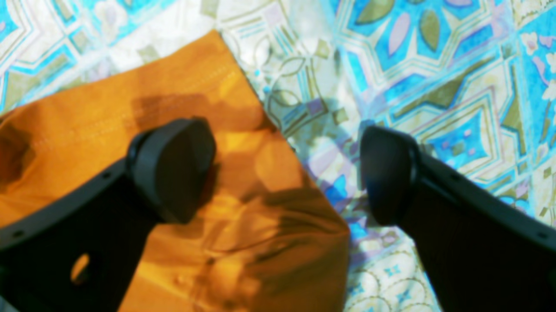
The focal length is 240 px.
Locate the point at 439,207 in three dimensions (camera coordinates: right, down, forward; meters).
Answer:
(0.043, 0.013, 0.063)

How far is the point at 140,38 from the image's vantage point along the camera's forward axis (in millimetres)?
98

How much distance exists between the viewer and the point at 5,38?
92 millimetres

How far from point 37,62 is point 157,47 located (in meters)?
0.049

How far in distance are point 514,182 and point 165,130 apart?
7.90 inches

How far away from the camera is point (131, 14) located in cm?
9.5

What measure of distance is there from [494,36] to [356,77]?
0.073m

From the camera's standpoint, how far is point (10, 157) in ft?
0.346

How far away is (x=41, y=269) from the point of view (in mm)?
46

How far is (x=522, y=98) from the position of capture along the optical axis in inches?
5.12

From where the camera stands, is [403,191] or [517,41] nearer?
[403,191]

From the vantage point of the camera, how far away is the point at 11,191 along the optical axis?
109 millimetres

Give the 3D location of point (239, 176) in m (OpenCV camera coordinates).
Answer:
(-0.016, 0.008, 0.102)

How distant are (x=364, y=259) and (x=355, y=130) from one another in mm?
92

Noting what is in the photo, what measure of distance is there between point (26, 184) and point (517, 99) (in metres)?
0.256

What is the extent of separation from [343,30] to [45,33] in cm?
12.3

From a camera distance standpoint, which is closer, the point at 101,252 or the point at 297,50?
the point at 101,252

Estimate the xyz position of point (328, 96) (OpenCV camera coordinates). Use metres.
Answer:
(0.024, -0.029, 0.114)

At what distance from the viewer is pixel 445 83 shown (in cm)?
12.0

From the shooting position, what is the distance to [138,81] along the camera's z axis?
0.103 metres
